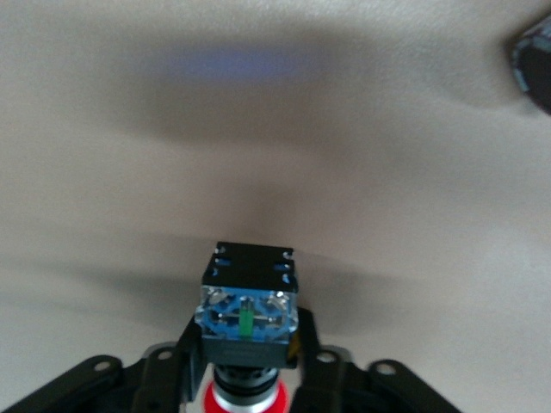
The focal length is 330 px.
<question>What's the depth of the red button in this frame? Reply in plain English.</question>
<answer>The red button has a depth from the camera of 118 millimeters.</answer>
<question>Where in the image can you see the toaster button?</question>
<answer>I can't see the toaster button here.</answer>
